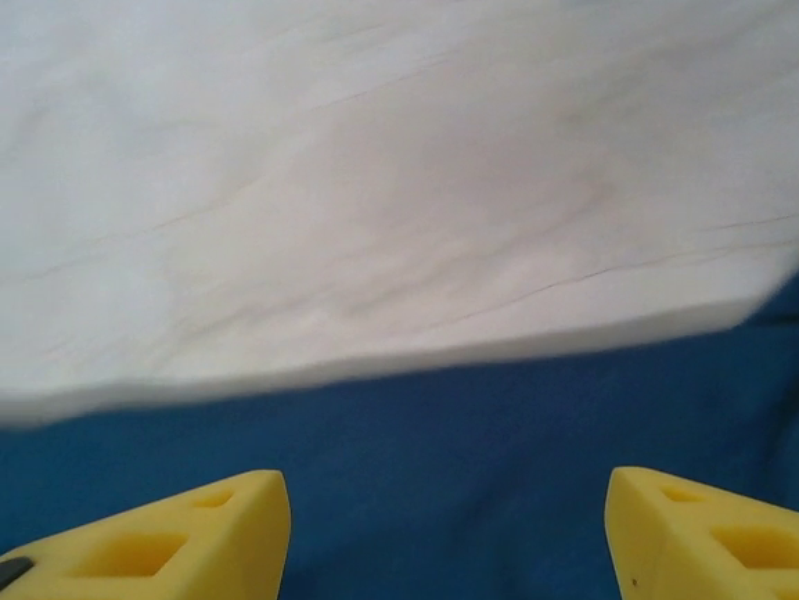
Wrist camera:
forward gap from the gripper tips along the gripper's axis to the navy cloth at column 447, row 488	0.054 meters
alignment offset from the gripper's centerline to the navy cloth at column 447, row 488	0.002 meters to the right; 0.054 meters down
